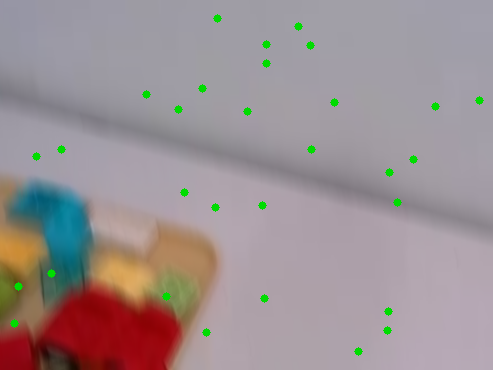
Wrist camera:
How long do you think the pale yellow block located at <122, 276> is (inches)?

1.8 in

